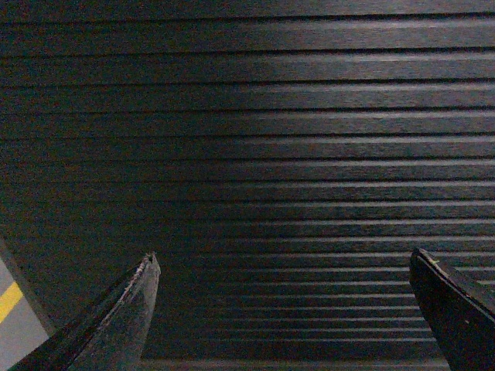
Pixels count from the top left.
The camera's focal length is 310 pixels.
How far is it, along the gripper's heading, from the fingertips to the checkout slats at pixel (255, 154)?
=> Approximately 18.1 centimetres
what sideways move puts the gripper in line with the checkout slats at pixel (255, 154)?
=> 0.6 centimetres left
